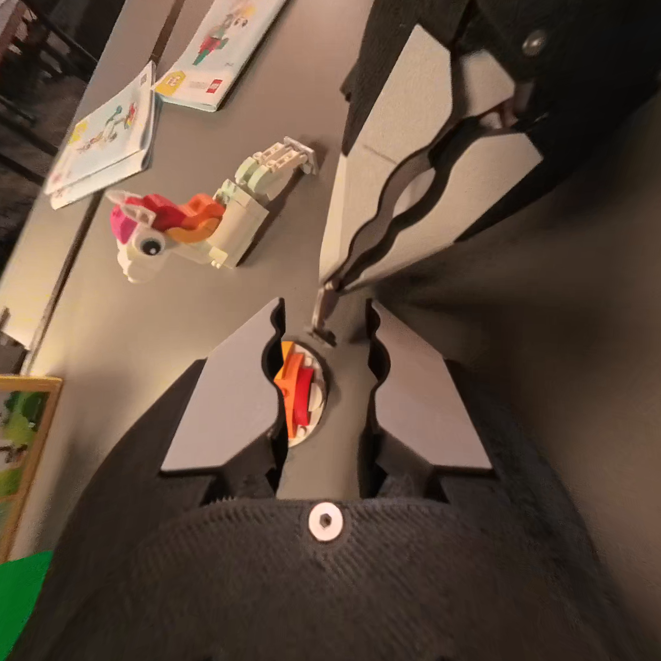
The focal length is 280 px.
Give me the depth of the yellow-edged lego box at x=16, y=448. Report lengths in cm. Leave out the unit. 24.6
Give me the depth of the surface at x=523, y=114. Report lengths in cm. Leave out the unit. 9.9
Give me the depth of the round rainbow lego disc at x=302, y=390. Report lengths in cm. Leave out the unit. 16.1
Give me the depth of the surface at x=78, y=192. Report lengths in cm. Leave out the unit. 33.6
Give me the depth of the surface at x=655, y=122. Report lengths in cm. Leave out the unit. 13.0
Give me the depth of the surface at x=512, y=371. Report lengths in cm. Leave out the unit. 13.0
